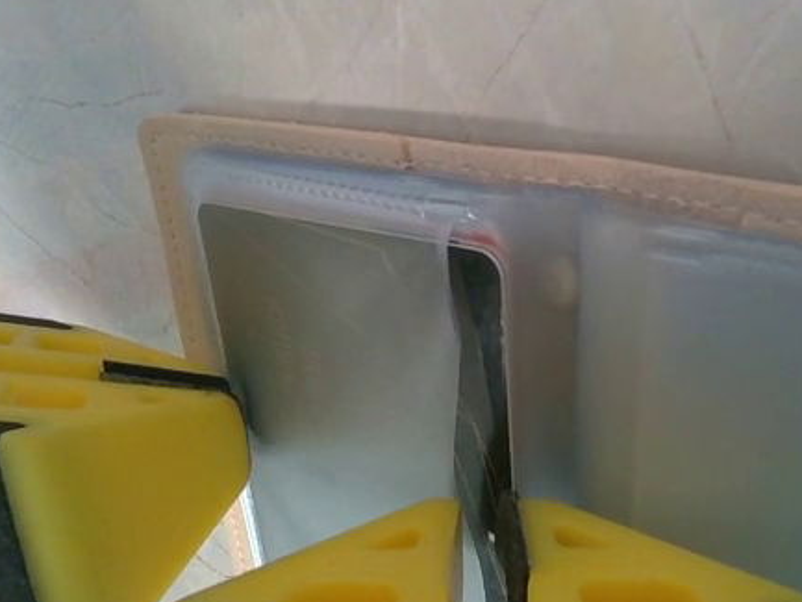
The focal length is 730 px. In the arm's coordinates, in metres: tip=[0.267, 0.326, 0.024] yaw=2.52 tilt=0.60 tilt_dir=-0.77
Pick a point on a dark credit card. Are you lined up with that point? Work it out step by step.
Dark credit card: at (478, 371)
Where the gripper would land, going straight down: (500, 521)
Error right in the picture: about -0.005 m
Error up in the picture: about 0.020 m
Picture right, in the arm's axes = (cos(yaw), sin(yaw)) = (cos(2.52), sin(2.52)) = (-0.813, 0.582)
Picture up, in the arm's axes = (-sin(yaw), cos(yaw)) = (-0.582, -0.813)
Move = error right * picture right + error up * picture up = -0.005 * (-0.813, 0.582) + 0.020 * (-0.582, -0.813) = (-0.008, -0.019) m
New position = tip + move = (0.267, 0.326) + (-0.008, -0.019) = (0.259, 0.307) m
Distance to move = sqrt((-0.008)^2 + (-0.019)^2) = 0.021 m
Lined up (within 0.02 m)? 0.021 >= 0.02, so no
